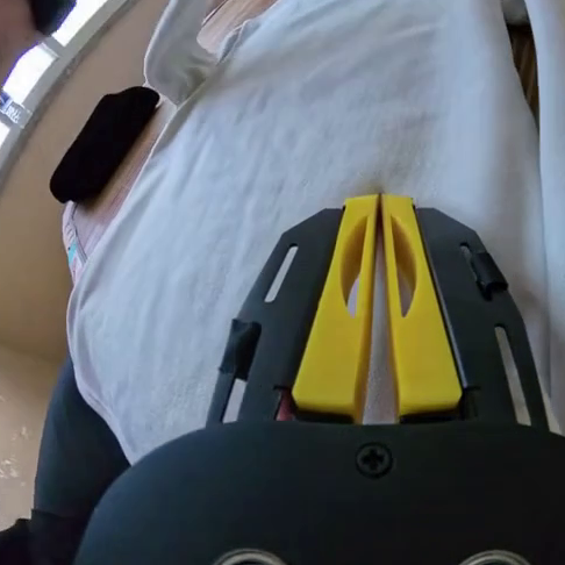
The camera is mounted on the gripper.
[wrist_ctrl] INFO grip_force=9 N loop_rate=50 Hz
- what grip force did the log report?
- The log reports a grip force of 9 N.
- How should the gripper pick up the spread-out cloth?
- Pinch it gently at an edge and lift slowly so it doesn't bunch up or drag other things along.
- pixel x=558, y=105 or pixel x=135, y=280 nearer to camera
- Between pixel x=558, y=105 and pixel x=135, y=280, the one closer to the camera is pixel x=558, y=105.
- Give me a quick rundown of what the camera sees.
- A black gripper with yellow fingers is pointed at a pale garment spread out flat. A small black item with rounded ends lies at the left, near the edge of the surface. Someone in dark legwear is partly visible on the left, and there's a bright window at the top left.
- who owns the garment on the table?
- Can't tell from the photo.
